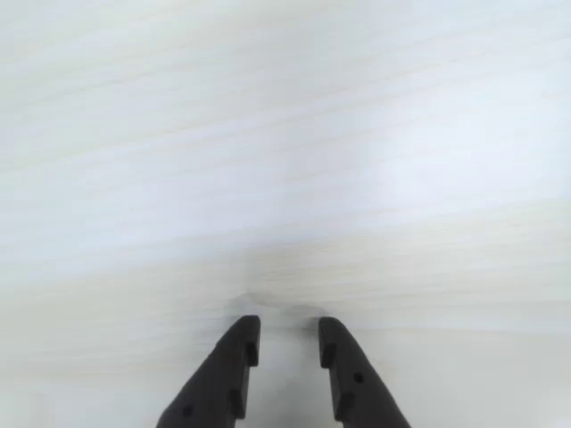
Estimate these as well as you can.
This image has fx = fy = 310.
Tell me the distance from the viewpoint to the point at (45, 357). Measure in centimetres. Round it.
14 cm.
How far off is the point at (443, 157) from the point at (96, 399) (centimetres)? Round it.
18 cm.
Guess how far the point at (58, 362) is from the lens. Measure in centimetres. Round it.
14 cm.
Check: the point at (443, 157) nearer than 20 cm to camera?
Yes.
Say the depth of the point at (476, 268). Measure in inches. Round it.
4 in.
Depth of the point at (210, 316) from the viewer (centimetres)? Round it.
13 cm.
